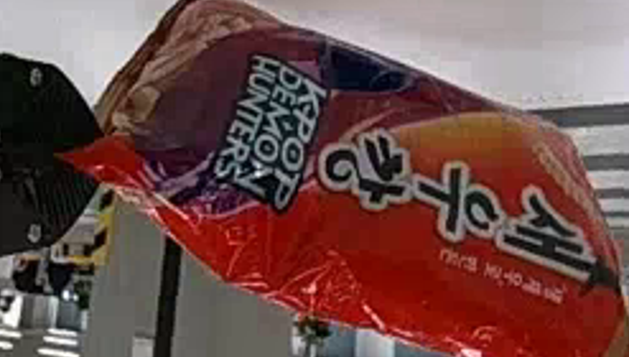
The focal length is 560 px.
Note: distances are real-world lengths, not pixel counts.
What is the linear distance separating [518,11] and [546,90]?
128mm

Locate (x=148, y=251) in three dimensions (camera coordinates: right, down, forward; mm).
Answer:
(-734, 321, 2418)

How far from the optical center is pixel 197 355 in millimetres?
2200

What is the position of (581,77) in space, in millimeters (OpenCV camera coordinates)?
(182, -69, 388)

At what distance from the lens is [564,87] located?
405 mm

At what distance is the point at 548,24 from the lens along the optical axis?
1.043 feet

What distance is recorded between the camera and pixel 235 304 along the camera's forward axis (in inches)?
94.17

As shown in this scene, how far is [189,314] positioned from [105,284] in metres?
0.493

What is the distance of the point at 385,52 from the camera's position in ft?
1.183

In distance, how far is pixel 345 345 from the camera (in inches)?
497.93

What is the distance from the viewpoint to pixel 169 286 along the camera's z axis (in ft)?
4.866

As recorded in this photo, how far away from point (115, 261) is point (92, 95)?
2.170 meters

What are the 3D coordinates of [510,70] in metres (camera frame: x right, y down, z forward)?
(0.132, -0.074, 0.379)

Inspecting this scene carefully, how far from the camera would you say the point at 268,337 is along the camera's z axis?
2.701 metres

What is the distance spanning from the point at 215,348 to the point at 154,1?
6.877ft

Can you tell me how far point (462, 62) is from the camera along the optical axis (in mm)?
373
